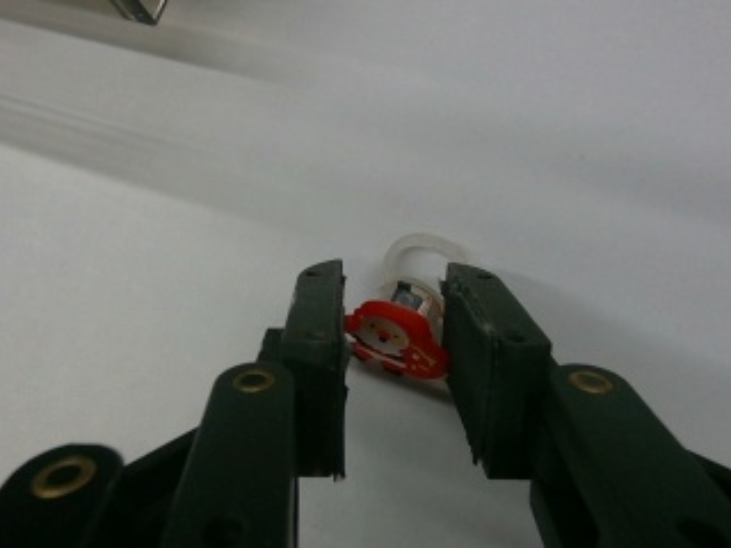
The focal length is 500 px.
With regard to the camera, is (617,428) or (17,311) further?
(17,311)

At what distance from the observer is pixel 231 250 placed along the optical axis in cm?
12.9

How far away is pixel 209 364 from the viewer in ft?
0.40

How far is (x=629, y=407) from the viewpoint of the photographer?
0.209 ft

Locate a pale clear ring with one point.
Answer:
(419,250)

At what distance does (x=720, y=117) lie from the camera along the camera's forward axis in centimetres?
12.4

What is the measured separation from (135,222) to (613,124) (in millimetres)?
128

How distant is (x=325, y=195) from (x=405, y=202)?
0.069 feet

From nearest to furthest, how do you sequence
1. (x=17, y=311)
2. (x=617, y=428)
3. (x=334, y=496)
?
(x=617, y=428)
(x=334, y=496)
(x=17, y=311)

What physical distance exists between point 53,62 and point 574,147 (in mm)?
157

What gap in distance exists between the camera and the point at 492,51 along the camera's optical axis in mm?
136

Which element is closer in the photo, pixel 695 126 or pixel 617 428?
pixel 617 428

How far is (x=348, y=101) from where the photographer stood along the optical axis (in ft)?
0.45

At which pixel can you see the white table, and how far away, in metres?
[76,263], 0.133 metres

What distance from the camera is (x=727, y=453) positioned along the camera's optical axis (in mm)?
104

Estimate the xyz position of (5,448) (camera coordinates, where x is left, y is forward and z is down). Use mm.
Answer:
(90, 121, 44)

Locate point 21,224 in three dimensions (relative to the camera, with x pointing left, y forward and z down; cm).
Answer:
(9.8, 13.8, -1.4)

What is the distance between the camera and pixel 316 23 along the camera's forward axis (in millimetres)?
145

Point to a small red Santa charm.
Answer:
(396, 341)
